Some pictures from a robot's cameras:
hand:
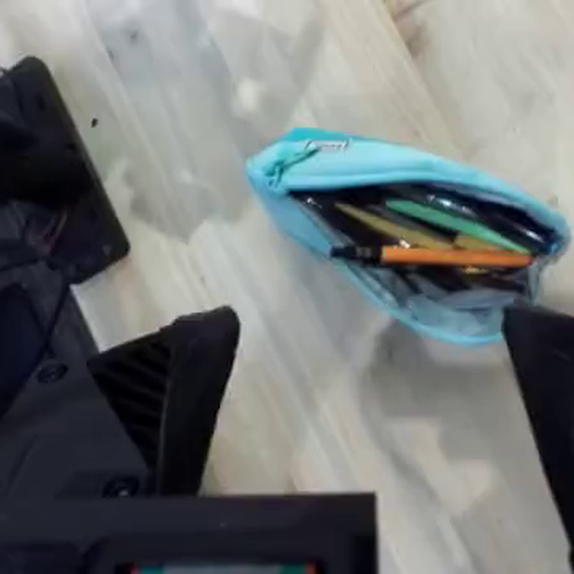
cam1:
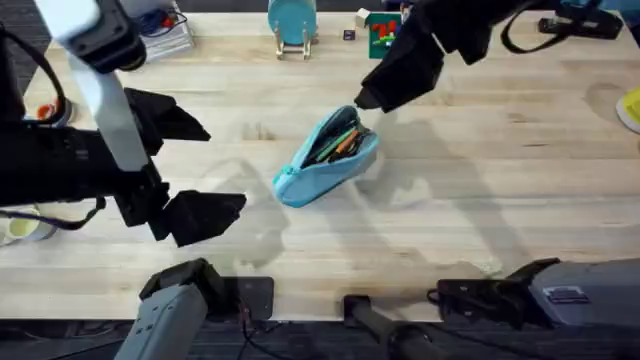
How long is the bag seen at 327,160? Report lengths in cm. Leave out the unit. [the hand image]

20.7

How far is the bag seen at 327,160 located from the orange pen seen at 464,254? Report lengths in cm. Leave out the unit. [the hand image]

11.0

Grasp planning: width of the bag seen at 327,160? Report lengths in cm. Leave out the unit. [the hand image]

9.8

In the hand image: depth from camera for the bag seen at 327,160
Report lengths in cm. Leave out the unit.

38.5

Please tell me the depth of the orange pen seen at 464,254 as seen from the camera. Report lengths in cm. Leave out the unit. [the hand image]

39.1

